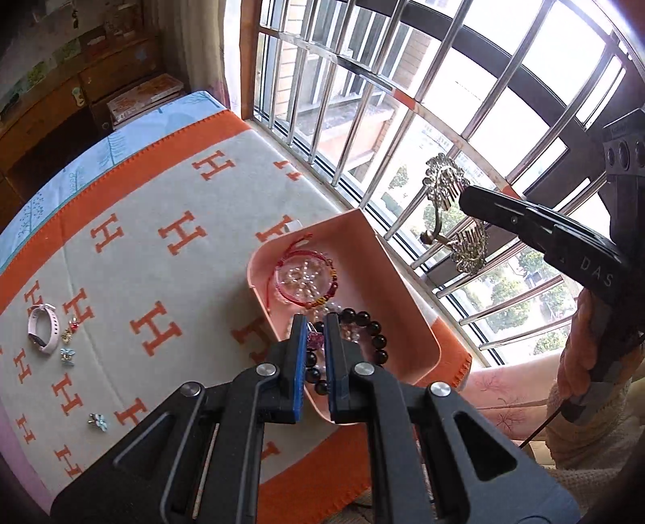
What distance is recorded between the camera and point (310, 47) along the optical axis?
489mm

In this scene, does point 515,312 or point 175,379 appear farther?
point 515,312

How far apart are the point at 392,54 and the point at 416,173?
0.291 m

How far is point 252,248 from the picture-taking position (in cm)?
27.7

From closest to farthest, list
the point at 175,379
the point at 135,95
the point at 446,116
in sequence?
the point at 175,379
the point at 446,116
the point at 135,95

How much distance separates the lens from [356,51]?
0.439m

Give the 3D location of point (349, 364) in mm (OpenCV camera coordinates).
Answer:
(12, 40, 82)

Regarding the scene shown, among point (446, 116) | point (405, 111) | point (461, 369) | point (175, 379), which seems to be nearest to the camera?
point (175, 379)

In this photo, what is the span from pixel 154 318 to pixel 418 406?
0.858 feet

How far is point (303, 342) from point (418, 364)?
19.1 cm

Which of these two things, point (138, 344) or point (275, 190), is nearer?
point (138, 344)

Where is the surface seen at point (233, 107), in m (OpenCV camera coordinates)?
(-0.249, -0.435, 0.620)

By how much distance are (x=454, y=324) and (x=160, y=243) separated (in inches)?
32.11

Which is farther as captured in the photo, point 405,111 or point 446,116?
point 405,111

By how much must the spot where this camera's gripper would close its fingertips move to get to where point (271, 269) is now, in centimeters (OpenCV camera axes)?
(-4.7, -1.7, 12.9)

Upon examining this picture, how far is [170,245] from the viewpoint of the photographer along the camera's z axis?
0.258 meters

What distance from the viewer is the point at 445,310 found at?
2.296 feet

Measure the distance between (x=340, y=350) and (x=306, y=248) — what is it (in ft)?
0.620

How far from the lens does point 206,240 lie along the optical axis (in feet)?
0.887

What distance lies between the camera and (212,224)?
280mm

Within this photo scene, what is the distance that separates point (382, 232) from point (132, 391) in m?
0.718

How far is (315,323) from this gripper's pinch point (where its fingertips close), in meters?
0.117

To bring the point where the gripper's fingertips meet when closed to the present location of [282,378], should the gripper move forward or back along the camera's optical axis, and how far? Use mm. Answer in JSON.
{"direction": "back", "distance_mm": 53}

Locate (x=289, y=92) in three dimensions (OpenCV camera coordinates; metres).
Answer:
(-0.101, -0.595, 0.782)

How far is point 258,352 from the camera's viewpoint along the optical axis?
23.0cm

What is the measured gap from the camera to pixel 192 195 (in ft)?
0.958

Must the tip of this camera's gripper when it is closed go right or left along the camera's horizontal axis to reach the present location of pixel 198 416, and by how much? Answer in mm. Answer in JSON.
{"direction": "left", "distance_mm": 36}
